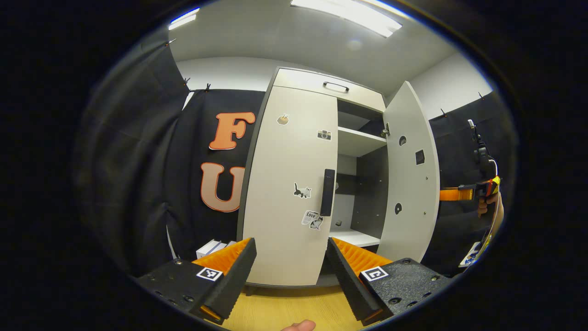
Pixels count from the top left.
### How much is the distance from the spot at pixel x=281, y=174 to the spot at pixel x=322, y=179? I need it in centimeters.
12.4 centimetres

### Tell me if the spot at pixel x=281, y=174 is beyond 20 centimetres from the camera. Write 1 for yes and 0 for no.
1

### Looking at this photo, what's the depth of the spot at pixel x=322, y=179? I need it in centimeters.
43.4 centimetres

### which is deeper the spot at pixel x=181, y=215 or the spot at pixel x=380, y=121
The spot at pixel x=181, y=215

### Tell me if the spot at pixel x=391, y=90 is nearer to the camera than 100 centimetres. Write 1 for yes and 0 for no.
0

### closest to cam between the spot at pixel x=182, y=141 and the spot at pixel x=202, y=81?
The spot at pixel x=182, y=141

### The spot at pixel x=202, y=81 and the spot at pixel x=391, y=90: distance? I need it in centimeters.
297.1 centimetres

